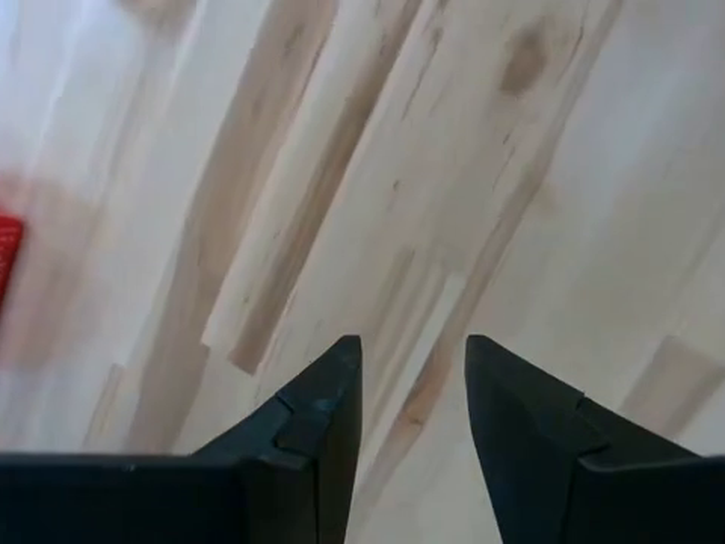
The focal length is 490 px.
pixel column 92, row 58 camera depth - 34cm.
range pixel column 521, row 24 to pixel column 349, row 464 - 24cm.
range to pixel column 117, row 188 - 33cm.
